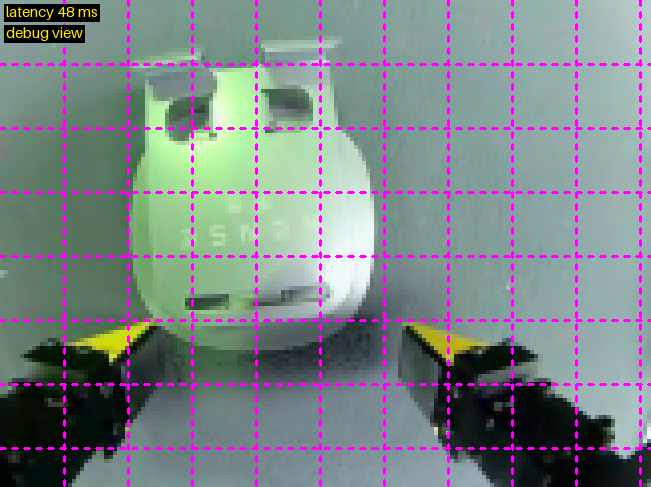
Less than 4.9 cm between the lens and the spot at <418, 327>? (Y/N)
N
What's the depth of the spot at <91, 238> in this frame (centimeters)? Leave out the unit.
10.4
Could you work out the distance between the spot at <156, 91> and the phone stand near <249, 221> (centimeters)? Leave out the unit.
4.9
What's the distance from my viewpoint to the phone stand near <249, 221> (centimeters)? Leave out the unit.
9.5
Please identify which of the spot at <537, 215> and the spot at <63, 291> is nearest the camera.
spot at <63, 291>
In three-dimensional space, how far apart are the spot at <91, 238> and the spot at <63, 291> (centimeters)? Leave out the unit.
2.5
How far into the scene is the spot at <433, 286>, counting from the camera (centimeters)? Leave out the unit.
12.6
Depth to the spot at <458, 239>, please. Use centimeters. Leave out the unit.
12.7
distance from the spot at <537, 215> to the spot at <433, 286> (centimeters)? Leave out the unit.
6.0
